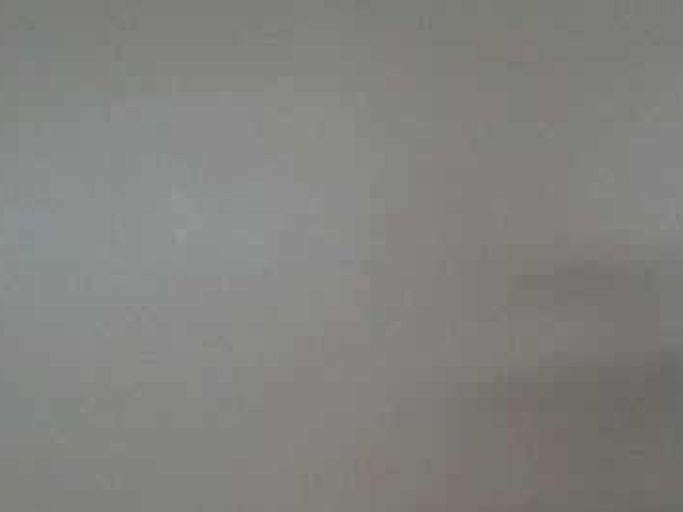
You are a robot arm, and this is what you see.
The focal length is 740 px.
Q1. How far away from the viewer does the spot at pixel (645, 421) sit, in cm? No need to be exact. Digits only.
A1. 57

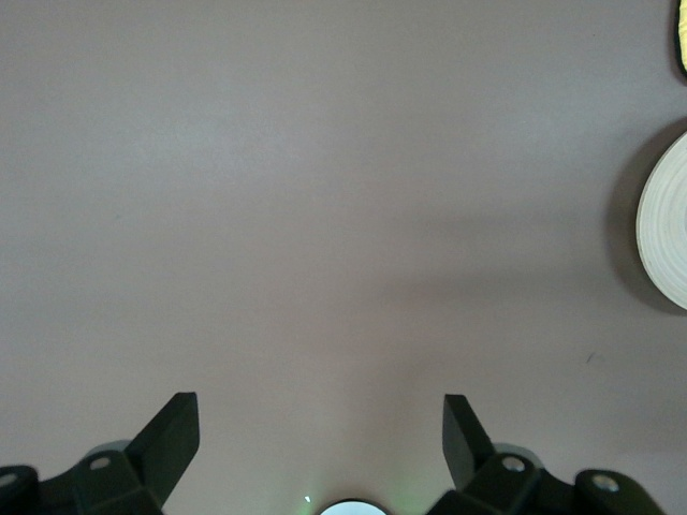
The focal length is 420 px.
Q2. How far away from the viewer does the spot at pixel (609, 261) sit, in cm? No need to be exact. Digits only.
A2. 62

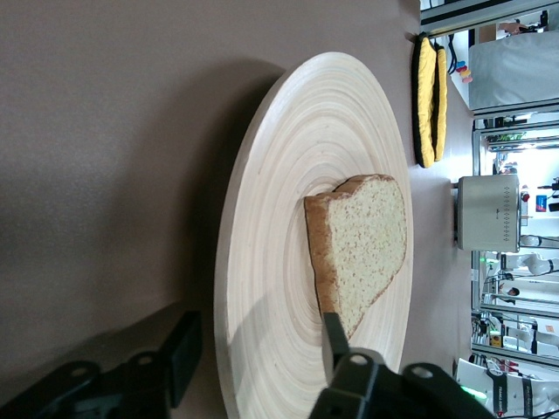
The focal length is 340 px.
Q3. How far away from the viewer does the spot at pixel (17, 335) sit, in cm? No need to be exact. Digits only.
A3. 11

